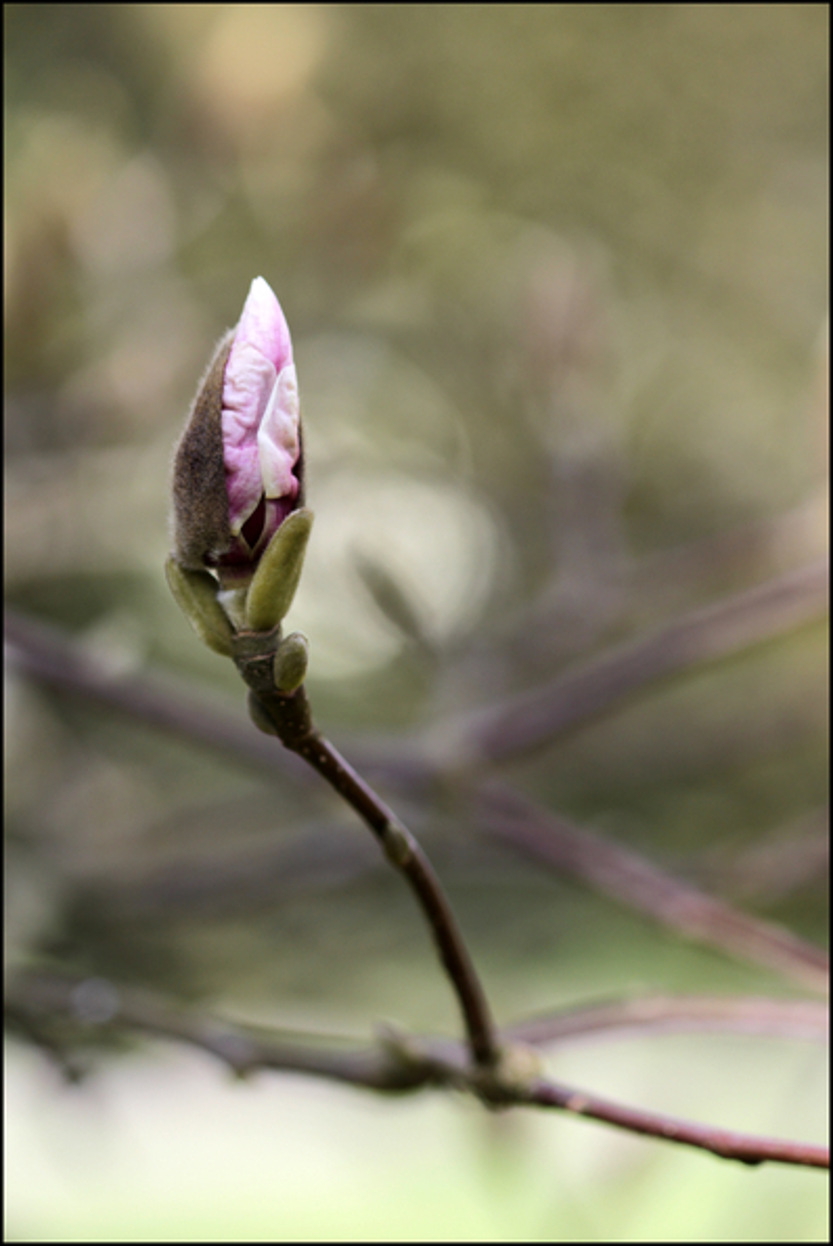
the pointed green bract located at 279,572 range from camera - 0.26 m
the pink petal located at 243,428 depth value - 0.26 m
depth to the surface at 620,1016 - 0.36 m
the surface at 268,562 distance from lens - 0.26 m
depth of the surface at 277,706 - 0.27 m
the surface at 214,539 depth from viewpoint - 0.26 m
